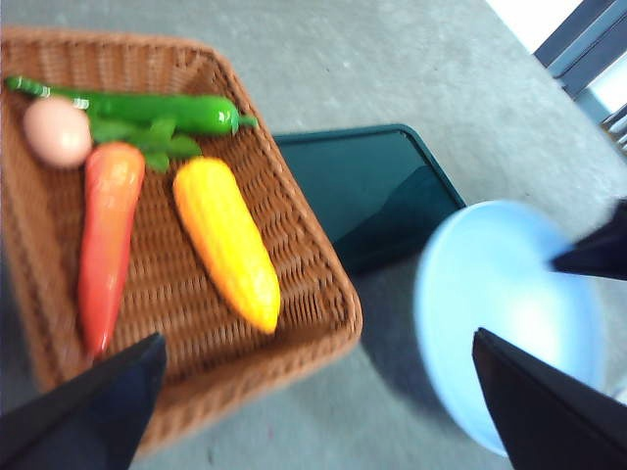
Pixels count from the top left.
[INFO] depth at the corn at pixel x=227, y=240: 314 mm
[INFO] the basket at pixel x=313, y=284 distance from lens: 339 mm
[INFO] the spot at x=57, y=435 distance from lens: 80 mm
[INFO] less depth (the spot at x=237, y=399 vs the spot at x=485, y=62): the spot at x=237, y=399
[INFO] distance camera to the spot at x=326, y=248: 339 mm
